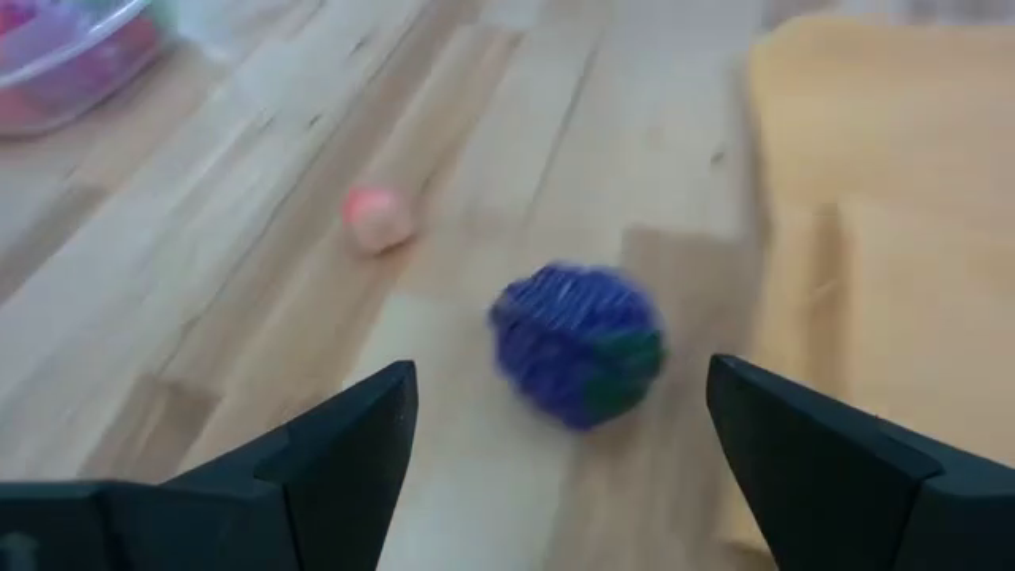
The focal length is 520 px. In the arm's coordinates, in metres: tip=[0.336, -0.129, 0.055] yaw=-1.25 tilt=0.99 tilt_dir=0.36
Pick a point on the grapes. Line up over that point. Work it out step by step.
Grapes: at (578, 344)
Where the gripper would land: (557, 477)
Gap right in the image ≈ 0.006 m
Gap up in the image ≈ 0.020 m
Image right, in the arm's axes = (cos(yaw), sin(yaw)) = (cos(-1.25), sin(-1.25)) = (0.315, -0.949)
Image up, in the arm's axes = (-sin(yaw), cos(yaw)) = (0.949, 0.315)
Move = gap right × image right + gap up × image up = 0.006 × (0.315, -0.949) + 0.020 × (0.949, 0.315) = (0.021, 0.001) m
Goal = tip + move = (0.336, -0.129) + (0.021, 0.001) = (0.357, -0.128) m
Distance to move = √(0.021² + 0.001²) = 0.021 m
Lined up already (within 0.02 m)? 0.021 ≥ 0.02, so no
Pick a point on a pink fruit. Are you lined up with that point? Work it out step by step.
Pink fruit: at (378, 214)
Where the gripper would land: (557, 477)
Gap right in the image ≈ -0.068 m
Gap up in the image ≈ 0.100 m
Image right, in the arm's axes = (cos(yaw), sin(yaw)) = (cos(-1.25), sin(-1.25)) = (0.315, -0.949)
Image up, in the arm's axes = (-sin(yaw), cos(yaw)) = (0.949, 0.315)
Move = gap right × image right + gap up × image up = -0.068 × (0.315, -0.949) + 0.100 × (0.949, 0.315) = (0.073, 0.096) m
Goal = tip + move = (0.336, -0.129) + (0.073, 0.096) = (0.409, -0.033) m
Distance to move = √(0.073² + 0.096²) = 0.121 m
Lined up (within 0.02 m)? 0.121 ≥ 0.02, so no
